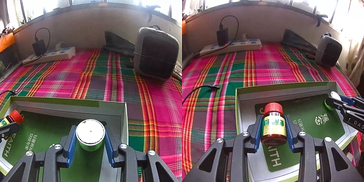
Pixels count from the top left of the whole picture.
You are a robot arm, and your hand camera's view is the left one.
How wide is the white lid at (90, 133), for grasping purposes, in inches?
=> 1.3 in
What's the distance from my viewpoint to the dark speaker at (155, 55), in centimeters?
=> Roughly 16.1 cm from the viewpoint.
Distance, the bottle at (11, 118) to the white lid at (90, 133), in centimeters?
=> 13.9 cm or so.
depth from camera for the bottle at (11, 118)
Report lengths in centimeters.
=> Looks like 12.7 cm.
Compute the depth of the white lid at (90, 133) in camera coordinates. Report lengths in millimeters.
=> About 107 mm.
